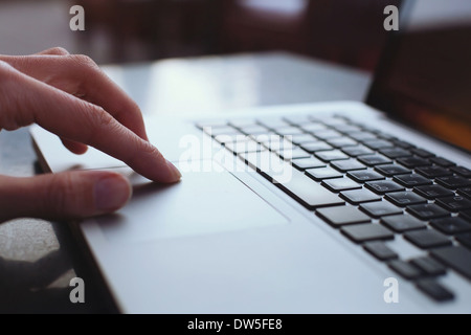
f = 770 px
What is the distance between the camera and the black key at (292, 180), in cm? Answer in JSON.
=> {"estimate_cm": 36}
